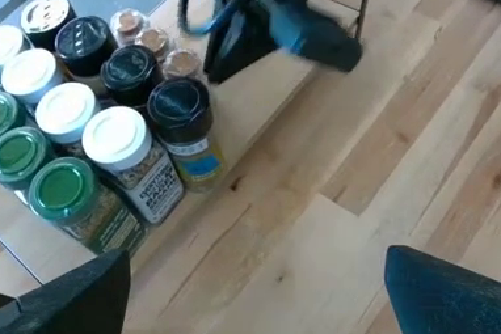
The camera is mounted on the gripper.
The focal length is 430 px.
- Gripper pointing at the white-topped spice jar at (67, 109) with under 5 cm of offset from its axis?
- Nope
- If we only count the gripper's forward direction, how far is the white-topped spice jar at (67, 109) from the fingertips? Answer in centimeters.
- ~20.0 cm
